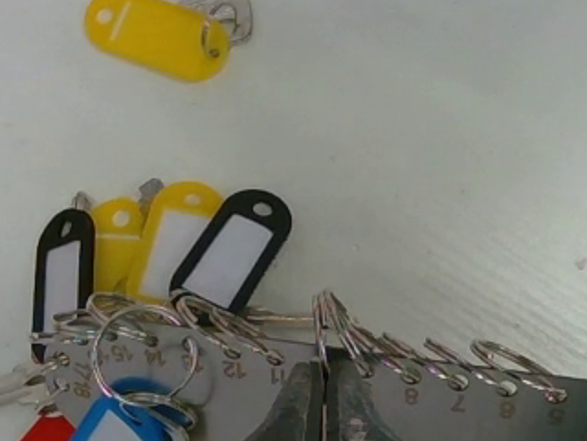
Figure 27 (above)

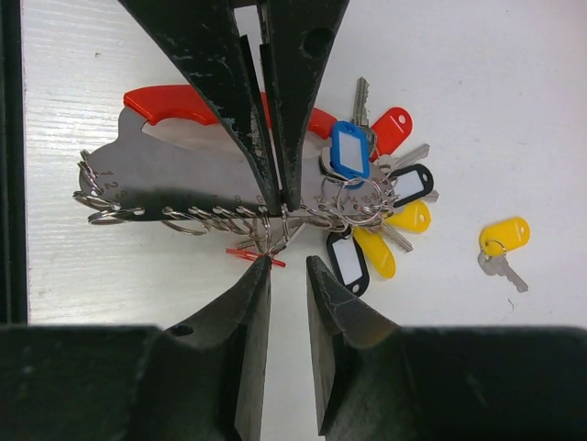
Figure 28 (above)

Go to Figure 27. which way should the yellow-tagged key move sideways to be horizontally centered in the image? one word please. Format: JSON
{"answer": "right"}

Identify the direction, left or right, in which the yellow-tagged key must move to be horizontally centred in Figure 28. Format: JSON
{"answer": "left"}

